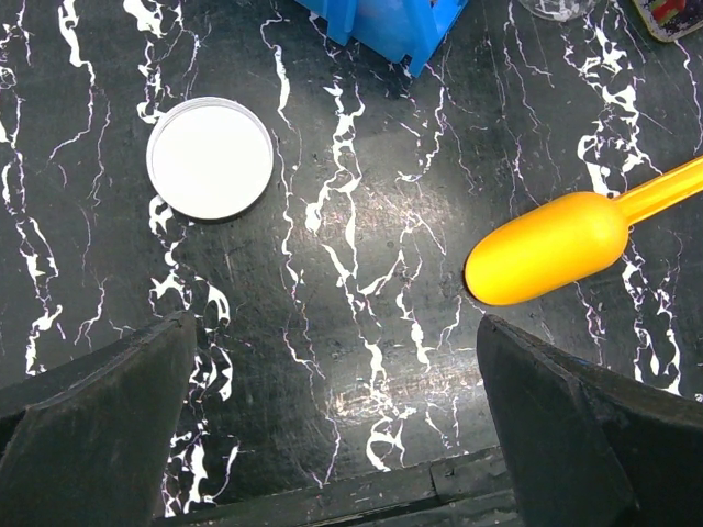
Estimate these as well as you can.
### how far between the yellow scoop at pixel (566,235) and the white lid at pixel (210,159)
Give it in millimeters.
248 millimeters

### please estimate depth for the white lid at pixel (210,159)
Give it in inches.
13.0 inches

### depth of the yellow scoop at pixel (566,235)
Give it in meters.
0.319 meters

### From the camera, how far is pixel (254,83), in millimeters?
342 millimeters

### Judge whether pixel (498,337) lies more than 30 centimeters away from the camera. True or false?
False

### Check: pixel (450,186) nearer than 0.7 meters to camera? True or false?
True

